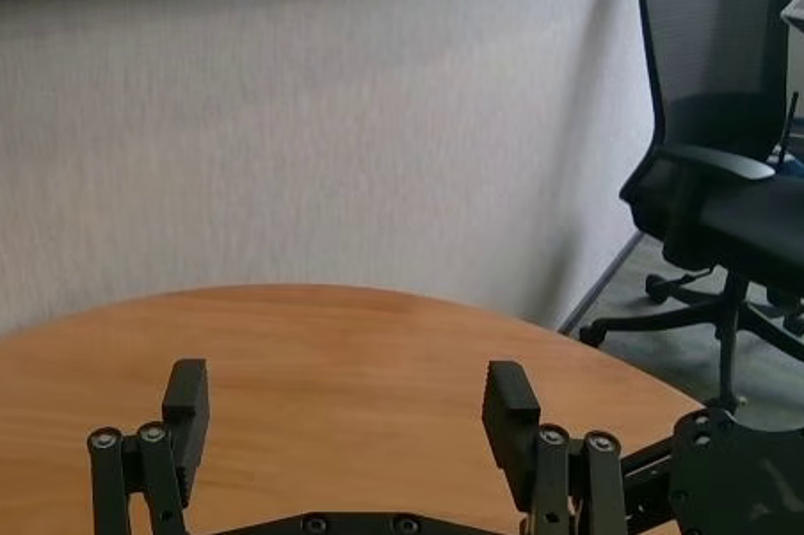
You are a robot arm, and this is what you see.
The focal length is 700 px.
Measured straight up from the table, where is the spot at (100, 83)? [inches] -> 6.4 in
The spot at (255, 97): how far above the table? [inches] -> 4.6 in
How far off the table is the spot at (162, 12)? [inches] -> 8.2 in
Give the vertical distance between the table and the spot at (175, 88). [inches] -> 5.7 in
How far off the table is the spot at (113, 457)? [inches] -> 7.2 in
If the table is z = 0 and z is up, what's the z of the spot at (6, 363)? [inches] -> 0.0 in
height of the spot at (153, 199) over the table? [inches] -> 2.1 in
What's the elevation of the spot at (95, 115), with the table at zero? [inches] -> 5.5 in
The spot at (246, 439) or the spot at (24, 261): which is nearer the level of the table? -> The spot at (246, 439)
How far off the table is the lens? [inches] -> 11.1 in
